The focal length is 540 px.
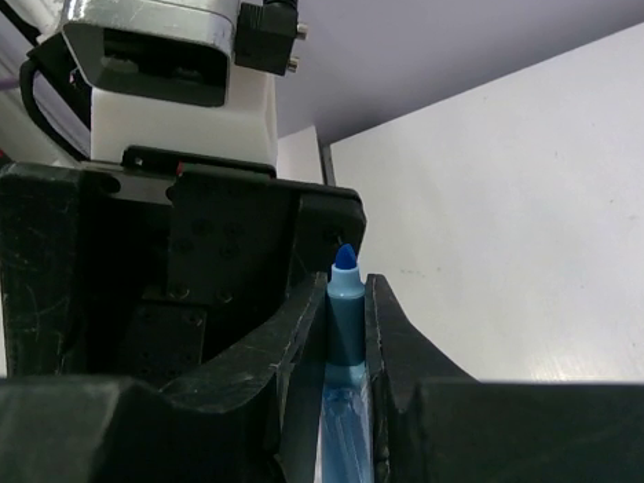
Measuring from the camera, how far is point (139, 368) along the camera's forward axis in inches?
7.91

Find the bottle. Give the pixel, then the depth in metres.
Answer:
[344,366], 0.143 metres

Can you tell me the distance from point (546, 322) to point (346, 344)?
351mm

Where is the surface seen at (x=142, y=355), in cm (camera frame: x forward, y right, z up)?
(19.9, -6.4, -4.0)

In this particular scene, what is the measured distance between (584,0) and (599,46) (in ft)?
0.230

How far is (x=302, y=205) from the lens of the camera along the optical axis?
16.9 centimetres

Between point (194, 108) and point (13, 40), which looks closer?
point (194, 108)

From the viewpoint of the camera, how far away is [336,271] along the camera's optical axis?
0.453ft

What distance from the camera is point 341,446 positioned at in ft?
0.498

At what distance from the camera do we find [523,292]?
465 mm

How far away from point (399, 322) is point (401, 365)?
21 millimetres

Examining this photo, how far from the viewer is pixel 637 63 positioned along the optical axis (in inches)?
23.22

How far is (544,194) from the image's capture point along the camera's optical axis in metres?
0.526

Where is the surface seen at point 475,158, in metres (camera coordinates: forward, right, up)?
(0.599, 0.175, 0.094)

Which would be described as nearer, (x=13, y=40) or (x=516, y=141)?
(x=516, y=141)

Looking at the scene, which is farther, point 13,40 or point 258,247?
point 13,40

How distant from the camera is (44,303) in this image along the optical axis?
6.38 inches

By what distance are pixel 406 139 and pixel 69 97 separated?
49.8cm
